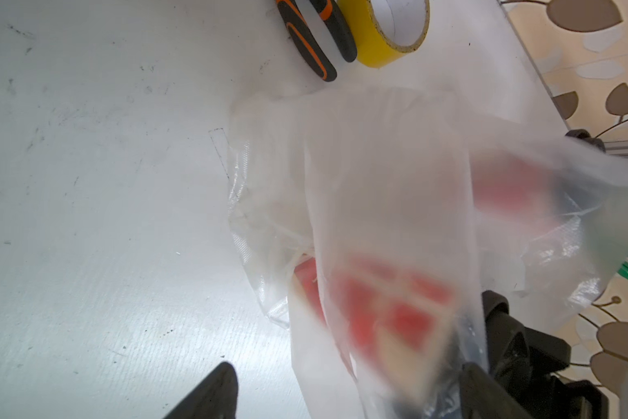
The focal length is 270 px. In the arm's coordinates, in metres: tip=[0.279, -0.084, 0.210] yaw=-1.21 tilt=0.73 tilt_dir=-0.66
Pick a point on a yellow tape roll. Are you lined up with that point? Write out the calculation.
Yellow tape roll: pixel (387, 16)
Spot straight below the gripper: (220, 261)
Gap right in the picture ≈ 0.190 m
Gap up in the picture ≈ 0.250 m
Picture right, in the arm's axes = (cos(yaw), sin(yaw)) = (cos(-1.21), sin(-1.21)) = (0.353, -0.936)
Picture up, in the arm's axes = (-sin(yaw), cos(yaw)) = (0.936, 0.353)
Move = gap right × picture right + gap up × picture up = 0.190 × (0.353, -0.936) + 0.250 × (0.936, 0.353) = (0.301, -0.090) m
Goal = tip + move = (0.279, -0.084) + (0.301, -0.090) = (0.580, -0.174) m
Length of the move = √(0.301² + (-0.090)²) = 0.314 m
Lined up (within 0.02 m)? 0.314 ≥ 0.02, so no
